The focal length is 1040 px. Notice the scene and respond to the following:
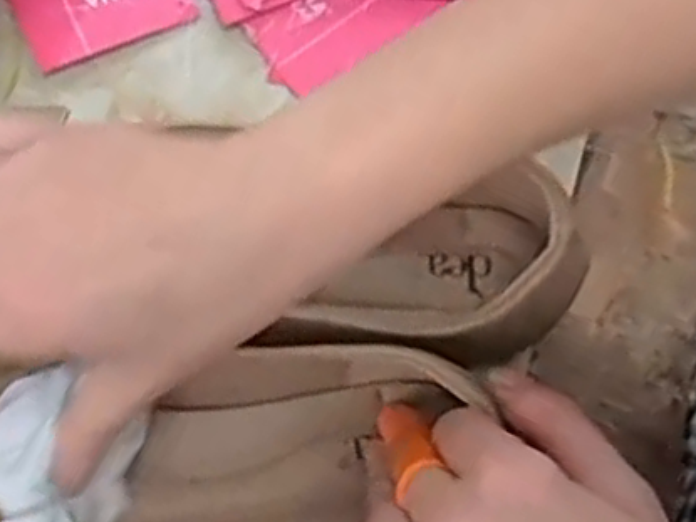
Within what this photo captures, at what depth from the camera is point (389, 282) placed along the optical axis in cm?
39.8

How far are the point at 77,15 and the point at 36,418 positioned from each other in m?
0.181

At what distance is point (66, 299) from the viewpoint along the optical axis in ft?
0.949

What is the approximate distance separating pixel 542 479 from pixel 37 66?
0.852 ft

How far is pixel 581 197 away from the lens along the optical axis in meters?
0.439

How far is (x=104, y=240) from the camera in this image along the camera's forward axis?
11.18 inches

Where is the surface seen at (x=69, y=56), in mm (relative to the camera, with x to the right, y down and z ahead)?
(-115, -85, 418)

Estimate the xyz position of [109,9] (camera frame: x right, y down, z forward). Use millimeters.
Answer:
(-100, -106, 427)

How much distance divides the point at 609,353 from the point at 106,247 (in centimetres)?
21.9

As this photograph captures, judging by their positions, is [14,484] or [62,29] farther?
[62,29]

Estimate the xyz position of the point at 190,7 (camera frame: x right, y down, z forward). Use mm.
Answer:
(-67, -107, 432)

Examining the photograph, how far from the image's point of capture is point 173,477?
1.213 feet

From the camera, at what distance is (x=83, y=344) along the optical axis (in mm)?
300

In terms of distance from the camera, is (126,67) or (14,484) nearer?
(14,484)

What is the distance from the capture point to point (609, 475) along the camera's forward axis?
1.036ft

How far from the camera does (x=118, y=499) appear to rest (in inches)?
13.75

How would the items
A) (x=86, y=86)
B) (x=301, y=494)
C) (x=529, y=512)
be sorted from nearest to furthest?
(x=529, y=512) < (x=301, y=494) < (x=86, y=86)

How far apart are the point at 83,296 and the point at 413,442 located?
12.3 cm

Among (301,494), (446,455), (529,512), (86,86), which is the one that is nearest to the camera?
(529,512)

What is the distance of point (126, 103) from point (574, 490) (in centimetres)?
23.2

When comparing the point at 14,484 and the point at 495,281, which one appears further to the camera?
the point at 495,281

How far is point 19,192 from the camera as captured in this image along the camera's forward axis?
0.297m

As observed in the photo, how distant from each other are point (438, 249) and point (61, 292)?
0.534 feet
